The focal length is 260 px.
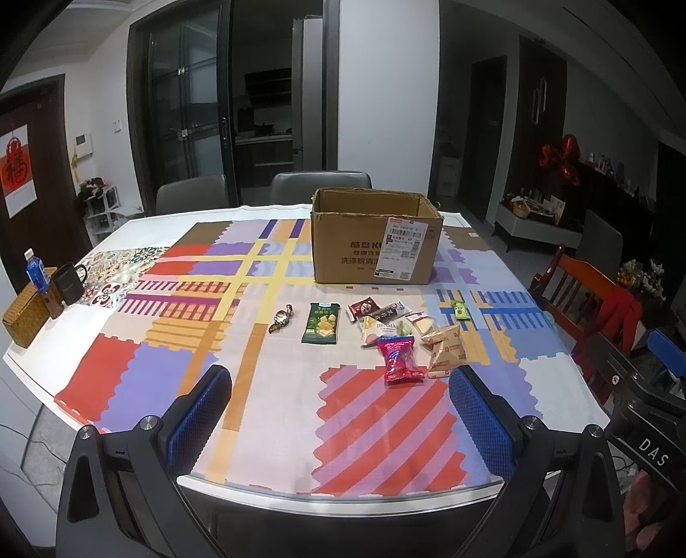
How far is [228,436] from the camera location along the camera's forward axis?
275 millimetres

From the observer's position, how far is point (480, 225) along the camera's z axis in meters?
2.689

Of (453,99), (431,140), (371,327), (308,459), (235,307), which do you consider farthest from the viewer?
(453,99)

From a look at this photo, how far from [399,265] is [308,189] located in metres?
0.577

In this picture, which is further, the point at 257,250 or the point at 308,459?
the point at 257,250

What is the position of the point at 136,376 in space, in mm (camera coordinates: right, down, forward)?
(-338, 140, 326)

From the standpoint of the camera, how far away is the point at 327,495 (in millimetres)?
226

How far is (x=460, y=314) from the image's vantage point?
0.450 m

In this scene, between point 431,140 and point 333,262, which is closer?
point 333,262

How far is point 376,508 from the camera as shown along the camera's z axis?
0.212m

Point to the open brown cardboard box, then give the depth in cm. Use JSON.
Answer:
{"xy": [376, 241], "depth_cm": 46.3}

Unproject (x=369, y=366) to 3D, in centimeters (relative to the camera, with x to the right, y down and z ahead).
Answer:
(4.3, 10.9, 37.4)

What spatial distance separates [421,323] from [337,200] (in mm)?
322

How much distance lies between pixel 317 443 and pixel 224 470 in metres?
0.120

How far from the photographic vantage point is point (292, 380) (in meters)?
0.352

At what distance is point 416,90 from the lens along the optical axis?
3.878 ft

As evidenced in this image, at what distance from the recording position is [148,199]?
1.634 meters

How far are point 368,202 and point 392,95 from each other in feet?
3.879
